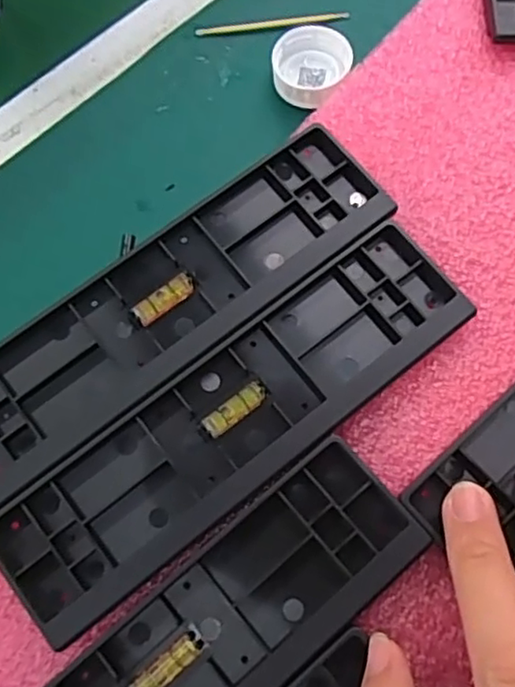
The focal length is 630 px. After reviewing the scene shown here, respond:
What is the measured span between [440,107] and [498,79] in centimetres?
2.5

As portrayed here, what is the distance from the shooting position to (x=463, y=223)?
0.22m

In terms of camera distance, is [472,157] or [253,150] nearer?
[472,157]

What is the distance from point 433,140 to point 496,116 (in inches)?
1.01

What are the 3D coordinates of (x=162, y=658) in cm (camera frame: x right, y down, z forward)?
(-2.6, 8.8, 17.3)

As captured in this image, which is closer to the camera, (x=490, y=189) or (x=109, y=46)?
(x=490, y=189)

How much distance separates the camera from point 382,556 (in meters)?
0.18

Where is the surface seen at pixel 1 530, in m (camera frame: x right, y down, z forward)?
(-0.074, 0.054, 0.181)

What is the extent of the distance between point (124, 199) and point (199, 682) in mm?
169

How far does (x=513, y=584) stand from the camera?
6.02 inches

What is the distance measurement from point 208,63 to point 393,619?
0.711ft

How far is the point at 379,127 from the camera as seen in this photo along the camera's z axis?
0.23 meters

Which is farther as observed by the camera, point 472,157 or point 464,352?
point 472,157

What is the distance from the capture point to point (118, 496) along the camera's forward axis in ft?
0.61

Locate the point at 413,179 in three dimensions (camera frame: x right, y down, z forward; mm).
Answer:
(55, -57, 223)

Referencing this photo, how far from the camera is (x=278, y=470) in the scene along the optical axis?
185 mm

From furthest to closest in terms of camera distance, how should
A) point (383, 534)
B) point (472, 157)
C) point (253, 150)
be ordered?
point (253, 150)
point (472, 157)
point (383, 534)

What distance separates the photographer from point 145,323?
203mm

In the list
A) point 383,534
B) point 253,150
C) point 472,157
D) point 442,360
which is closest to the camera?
point 383,534

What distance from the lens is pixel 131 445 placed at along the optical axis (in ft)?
0.64

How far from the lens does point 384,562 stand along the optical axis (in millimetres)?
178

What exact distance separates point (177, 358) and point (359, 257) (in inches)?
2.67

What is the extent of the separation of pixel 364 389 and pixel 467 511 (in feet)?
0.15
